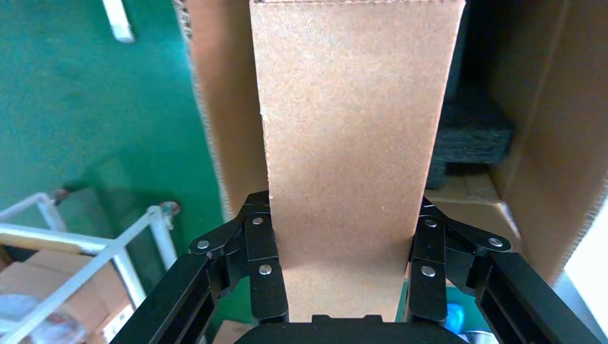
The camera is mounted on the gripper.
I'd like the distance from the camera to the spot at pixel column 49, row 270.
About 988mm.
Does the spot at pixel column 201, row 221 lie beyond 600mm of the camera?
Yes.
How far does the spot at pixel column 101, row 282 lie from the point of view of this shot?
That's 990mm.
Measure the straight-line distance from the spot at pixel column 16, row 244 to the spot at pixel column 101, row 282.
Around 418mm, point to point.
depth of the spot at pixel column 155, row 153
Somewhere near 1162mm.
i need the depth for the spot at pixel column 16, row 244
Approximately 1116mm.
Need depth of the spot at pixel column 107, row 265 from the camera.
1008mm, roughly.
